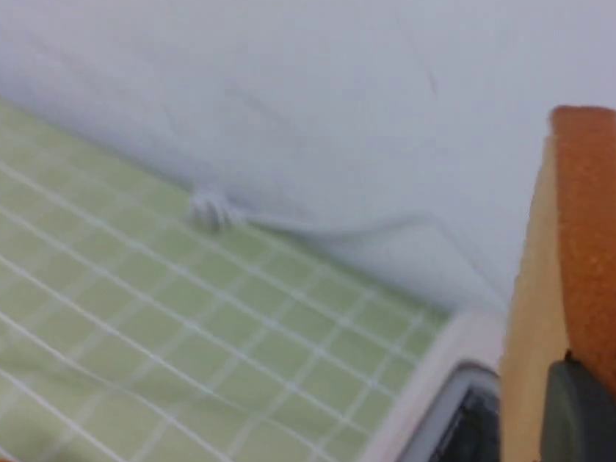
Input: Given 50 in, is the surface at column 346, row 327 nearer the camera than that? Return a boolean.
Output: true
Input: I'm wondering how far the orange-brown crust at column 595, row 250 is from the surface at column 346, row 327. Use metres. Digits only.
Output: 0.452
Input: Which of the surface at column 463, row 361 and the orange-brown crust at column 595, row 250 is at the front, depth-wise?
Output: orange-brown crust at column 595, row 250
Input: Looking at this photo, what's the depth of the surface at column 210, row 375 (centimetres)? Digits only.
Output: 52.1
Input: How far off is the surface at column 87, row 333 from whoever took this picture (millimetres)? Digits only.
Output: 547
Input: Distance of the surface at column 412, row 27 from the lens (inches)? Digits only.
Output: 17.9
